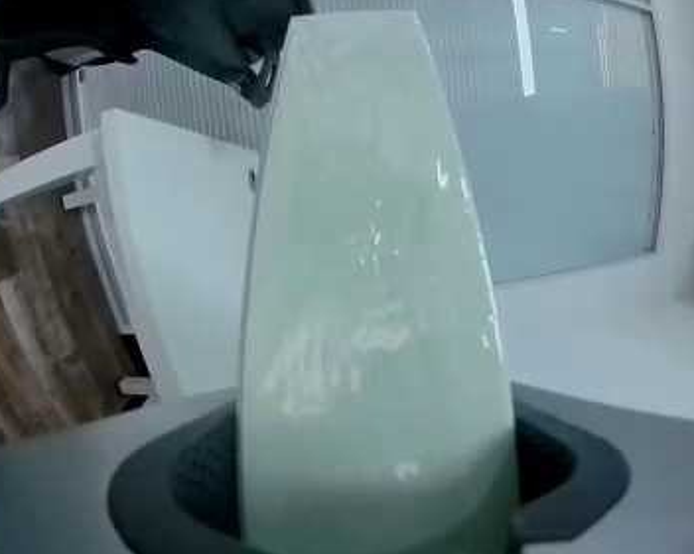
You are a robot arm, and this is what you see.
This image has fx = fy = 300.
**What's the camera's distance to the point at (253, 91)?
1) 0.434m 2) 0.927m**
1

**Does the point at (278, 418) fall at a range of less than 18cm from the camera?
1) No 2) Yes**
2

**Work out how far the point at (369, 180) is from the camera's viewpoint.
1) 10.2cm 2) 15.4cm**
1

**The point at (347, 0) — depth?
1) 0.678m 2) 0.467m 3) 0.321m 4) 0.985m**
1

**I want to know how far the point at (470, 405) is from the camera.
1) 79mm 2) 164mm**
1

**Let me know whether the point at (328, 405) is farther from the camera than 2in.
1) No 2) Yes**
2

